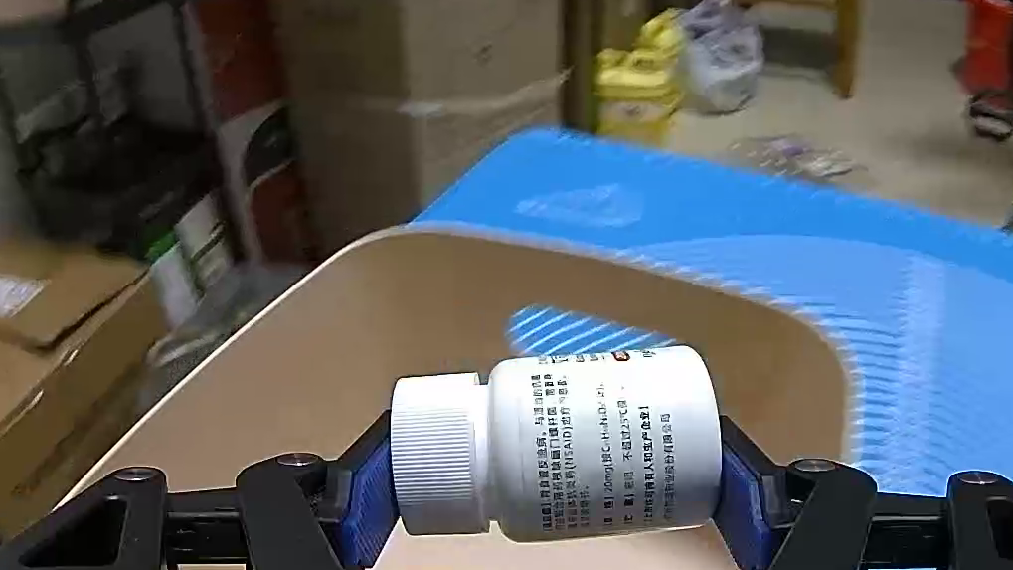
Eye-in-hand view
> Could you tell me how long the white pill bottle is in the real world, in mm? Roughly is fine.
53
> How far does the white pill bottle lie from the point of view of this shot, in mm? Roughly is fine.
116
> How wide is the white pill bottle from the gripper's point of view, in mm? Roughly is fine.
31
